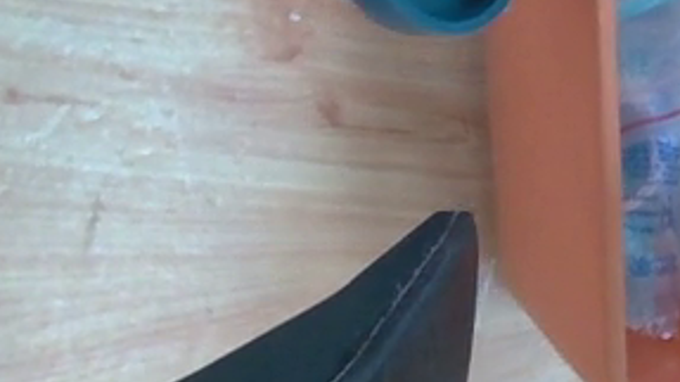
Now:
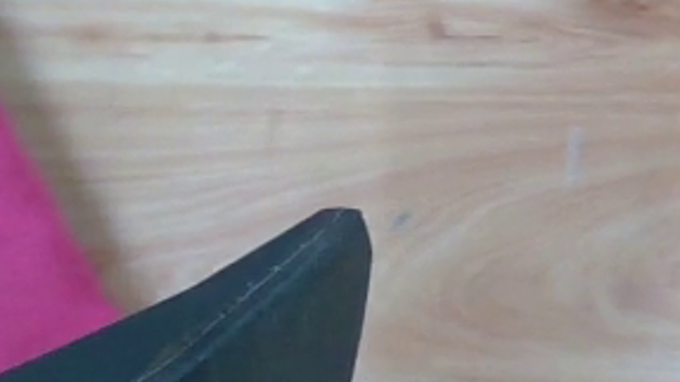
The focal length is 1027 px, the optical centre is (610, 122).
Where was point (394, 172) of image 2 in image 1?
[260, 297]
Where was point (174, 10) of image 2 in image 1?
out of view
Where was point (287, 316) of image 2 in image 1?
on the gripper
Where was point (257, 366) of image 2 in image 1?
on the gripper
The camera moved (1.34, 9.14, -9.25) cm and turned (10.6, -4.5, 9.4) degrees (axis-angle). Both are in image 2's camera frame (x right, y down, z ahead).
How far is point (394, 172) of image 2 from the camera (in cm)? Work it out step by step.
Match in image 1: (260, 297)
Lens distortion: small
With the camera's turn undone = (260, 297) rotated by (-10.6, 4.5, -9.4) degrees = (381, 545)
Parallax in y = 545 - 172 = 373 px
Pixels from centre = 545 - 122 = 423 px
Depth = (focal length * move down - pixels from centre * move ahead) / parallax = (1027 * 9.14 - 423 * (-9.25)) / 373 = (9386.78 - (-3912.75)) / 373 = 13299.53 / 373 = 35.7 cm
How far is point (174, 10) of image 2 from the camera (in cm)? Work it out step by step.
Match in image 1: out of view, so can't triangulate
Estimated depth ~ 34.7 cm
